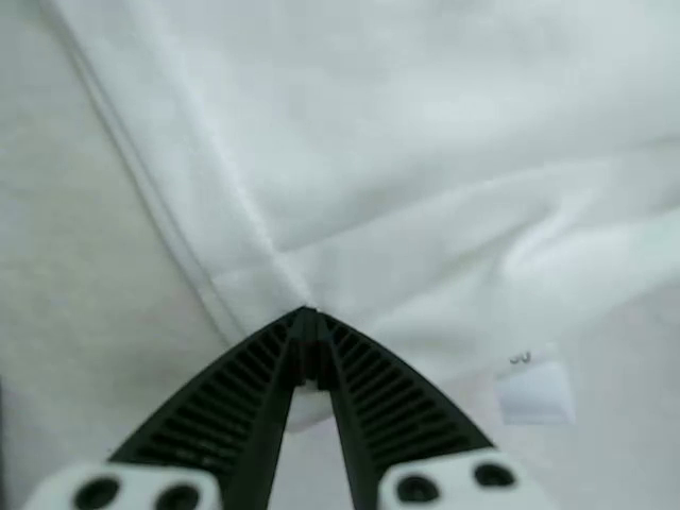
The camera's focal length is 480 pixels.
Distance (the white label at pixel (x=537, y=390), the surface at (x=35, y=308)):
13 centimeters
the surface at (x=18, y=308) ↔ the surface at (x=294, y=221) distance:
8 centimeters
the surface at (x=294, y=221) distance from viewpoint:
14 centimeters
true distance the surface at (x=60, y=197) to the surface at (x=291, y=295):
7 centimeters
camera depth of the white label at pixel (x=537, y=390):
13 centimeters
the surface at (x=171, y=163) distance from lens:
13 centimeters
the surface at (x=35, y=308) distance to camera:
13 centimeters
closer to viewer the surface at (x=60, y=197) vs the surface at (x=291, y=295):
the surface at (x=60, y=197)
